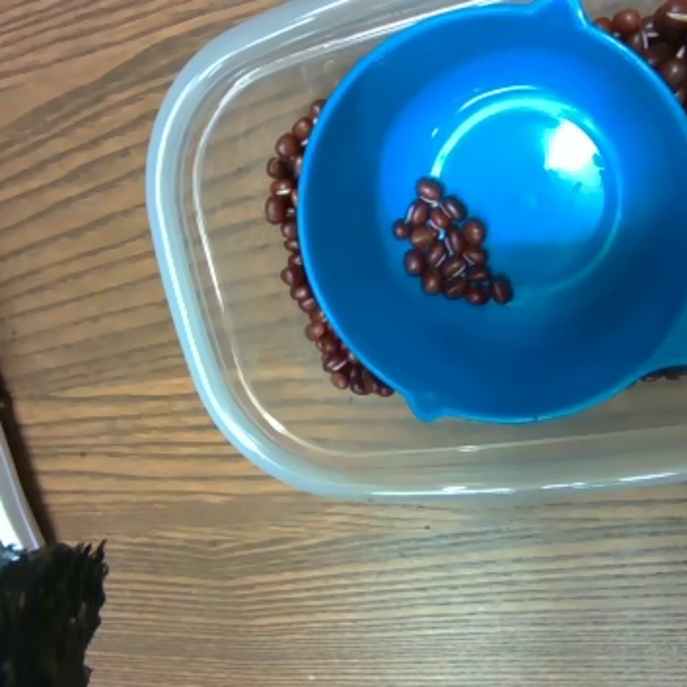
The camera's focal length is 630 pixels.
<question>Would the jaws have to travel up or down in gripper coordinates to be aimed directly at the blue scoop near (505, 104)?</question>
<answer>up</answer>
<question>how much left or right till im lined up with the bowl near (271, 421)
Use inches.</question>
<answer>1.5 to the left</answer>
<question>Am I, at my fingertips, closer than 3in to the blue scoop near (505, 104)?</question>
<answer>No.</answer>
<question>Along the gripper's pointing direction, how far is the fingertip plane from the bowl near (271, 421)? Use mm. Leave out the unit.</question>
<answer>72</answer>
